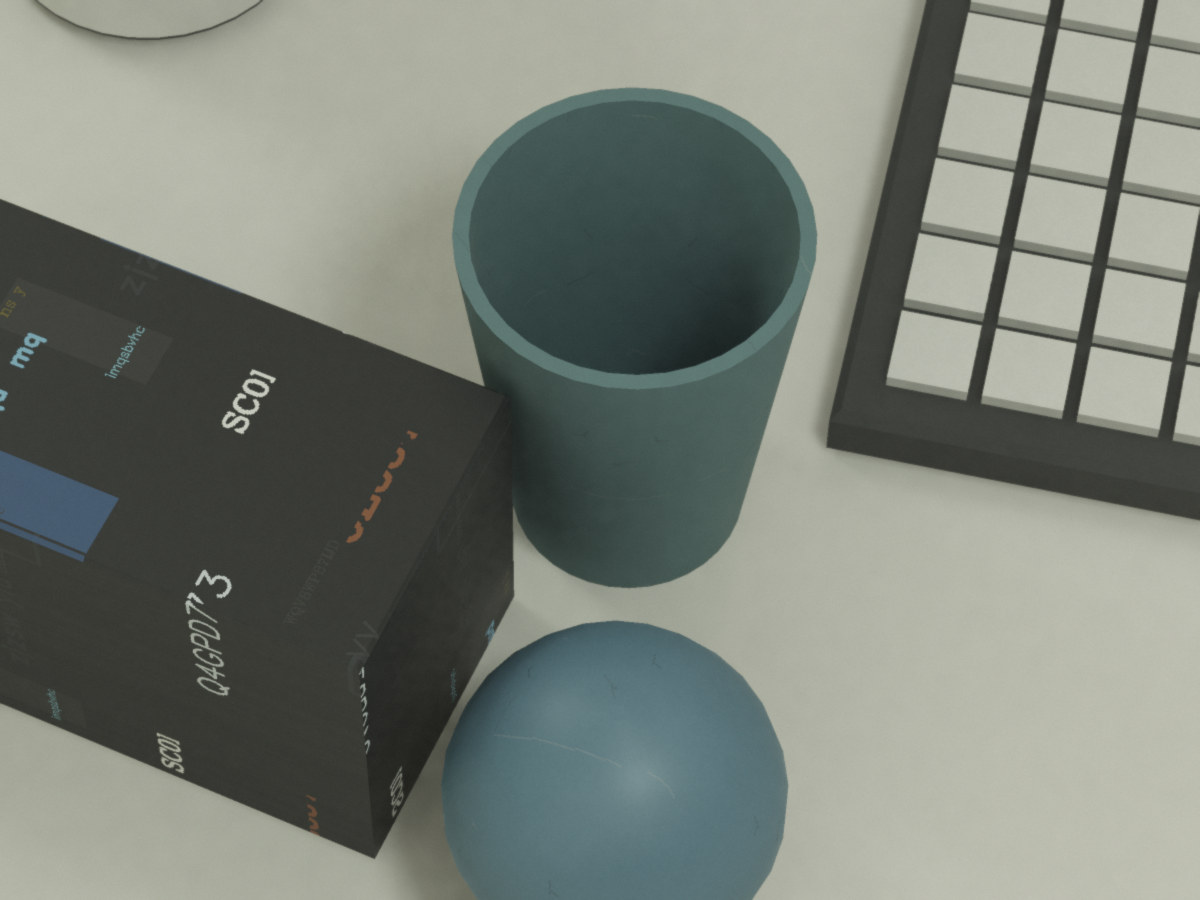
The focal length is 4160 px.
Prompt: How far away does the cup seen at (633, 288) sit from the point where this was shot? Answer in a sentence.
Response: That's 0.80 m.

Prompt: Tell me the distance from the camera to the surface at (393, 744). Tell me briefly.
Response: Maybe 0.76 m.

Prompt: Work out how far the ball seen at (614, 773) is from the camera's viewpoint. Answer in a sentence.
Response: That's 0.72 m.

